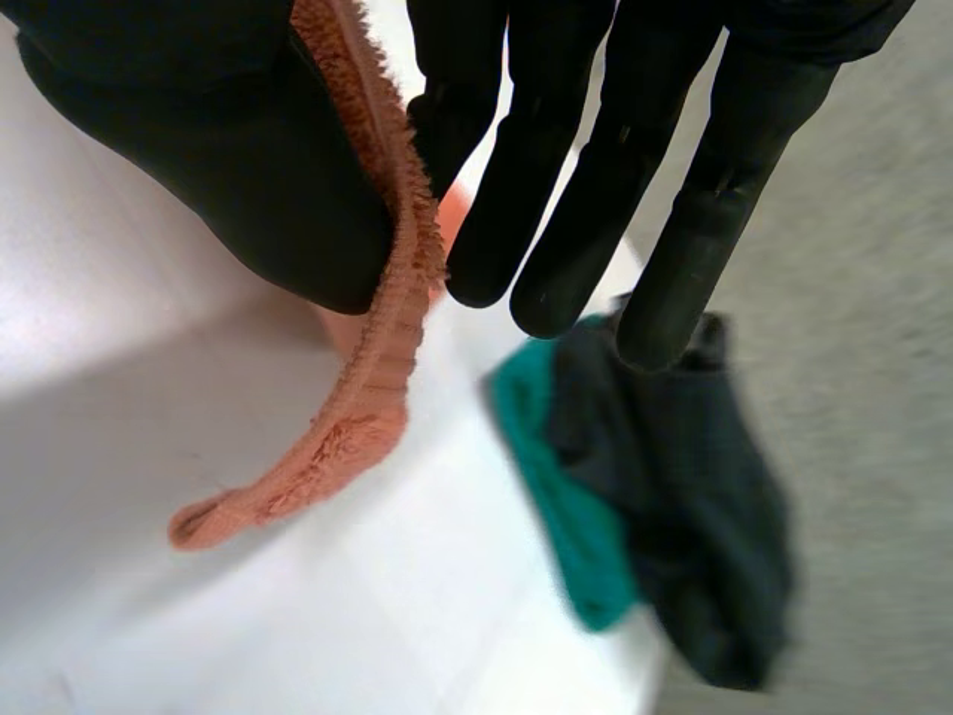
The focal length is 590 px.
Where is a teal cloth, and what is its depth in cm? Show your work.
Location: (584, 528)
Endpoints: (515, 355), (616, 620)
Size in pixels = sqrt((616 - 515)^2 + (620 - 355)^2) = 284 px
Real size: about 16.9 cm
Distance from the camera = focal length * real size / size in pixels = 590 * 16.9 / 284 = 35.1 cm
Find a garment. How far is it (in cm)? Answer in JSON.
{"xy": [660, 443], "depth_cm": 30.2}
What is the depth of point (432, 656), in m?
0.280
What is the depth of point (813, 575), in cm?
74.0
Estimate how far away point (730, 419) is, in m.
0.283
